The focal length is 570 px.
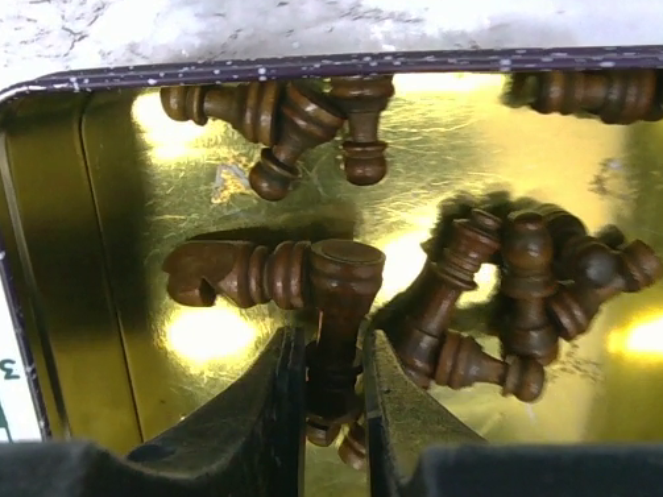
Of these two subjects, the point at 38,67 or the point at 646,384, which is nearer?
the point at 38,67

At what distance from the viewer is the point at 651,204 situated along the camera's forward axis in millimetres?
156

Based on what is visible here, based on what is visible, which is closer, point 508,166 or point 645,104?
point 645,104

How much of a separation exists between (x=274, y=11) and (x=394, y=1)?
29 mm

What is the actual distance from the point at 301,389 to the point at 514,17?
0.105 meters

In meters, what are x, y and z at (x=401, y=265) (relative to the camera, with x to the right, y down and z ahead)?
(0.020, 0.005, 0.160)

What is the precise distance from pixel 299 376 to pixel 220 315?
55 mm

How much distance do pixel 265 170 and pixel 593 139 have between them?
0.087m

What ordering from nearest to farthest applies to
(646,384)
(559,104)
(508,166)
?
(559,104)
(508,166)
(646,384)

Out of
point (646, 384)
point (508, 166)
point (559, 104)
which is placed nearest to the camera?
point (559, 104)

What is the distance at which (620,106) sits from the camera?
132mm

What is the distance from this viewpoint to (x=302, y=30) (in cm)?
14.3

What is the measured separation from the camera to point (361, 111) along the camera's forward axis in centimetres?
13.2

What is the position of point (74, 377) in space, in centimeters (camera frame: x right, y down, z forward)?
(-5.7, 2.9, 12.8)

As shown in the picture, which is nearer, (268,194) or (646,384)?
(268,194)

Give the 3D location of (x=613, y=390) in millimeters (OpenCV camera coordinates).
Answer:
(89, 45, 175)

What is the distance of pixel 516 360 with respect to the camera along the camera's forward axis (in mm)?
154

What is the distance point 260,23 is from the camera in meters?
0.142

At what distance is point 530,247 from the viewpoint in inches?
5.50

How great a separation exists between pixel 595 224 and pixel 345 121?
78 millimetres

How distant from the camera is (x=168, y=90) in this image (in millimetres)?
131

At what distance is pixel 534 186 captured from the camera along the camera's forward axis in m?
0.154

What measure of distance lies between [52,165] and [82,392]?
5.1 centimetres
